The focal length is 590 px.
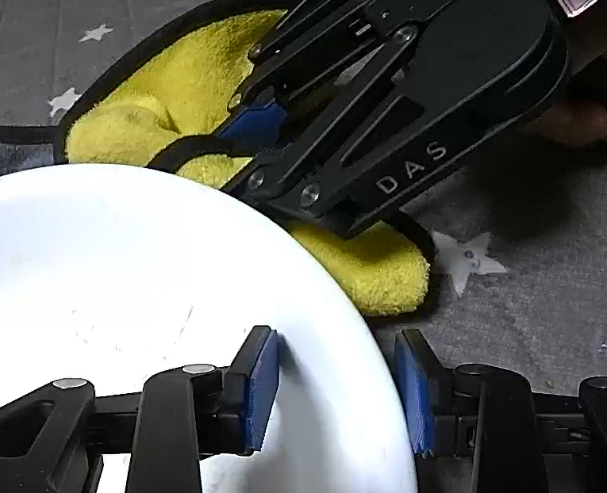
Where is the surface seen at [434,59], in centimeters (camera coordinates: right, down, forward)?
(3.5, -5.0, 15.2)

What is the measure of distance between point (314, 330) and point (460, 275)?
0.084 m

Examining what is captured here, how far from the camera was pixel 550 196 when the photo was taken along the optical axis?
0.738 feet

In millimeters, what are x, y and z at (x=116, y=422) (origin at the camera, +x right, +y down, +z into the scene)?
(-32, 30, 94)

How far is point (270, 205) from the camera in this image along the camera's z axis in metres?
0.172

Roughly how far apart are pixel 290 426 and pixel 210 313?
0.048 metres

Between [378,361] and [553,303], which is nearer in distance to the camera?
[378,361]

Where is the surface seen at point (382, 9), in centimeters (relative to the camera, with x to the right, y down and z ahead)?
(2.6, -7.8, 18.3)

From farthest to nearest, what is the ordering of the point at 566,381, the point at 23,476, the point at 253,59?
the point at 253,59 > the point at 566,381 > the point at 23,476

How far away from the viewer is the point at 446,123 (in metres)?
0.141

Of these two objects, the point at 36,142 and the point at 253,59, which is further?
the point at 36,142

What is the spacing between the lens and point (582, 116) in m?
0.201

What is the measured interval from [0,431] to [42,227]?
0.122 m

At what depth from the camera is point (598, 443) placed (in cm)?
7.6

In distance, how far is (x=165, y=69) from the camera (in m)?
0.226

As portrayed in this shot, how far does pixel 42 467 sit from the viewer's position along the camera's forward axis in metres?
0.070

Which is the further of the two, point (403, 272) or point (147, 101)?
point (147, 101)

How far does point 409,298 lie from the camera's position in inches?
7.21

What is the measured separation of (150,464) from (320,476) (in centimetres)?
6.6

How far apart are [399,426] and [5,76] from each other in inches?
13.21

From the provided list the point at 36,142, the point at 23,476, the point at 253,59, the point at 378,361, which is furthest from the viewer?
the point at 36,142

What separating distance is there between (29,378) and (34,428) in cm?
10.8

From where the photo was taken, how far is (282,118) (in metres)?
0.207
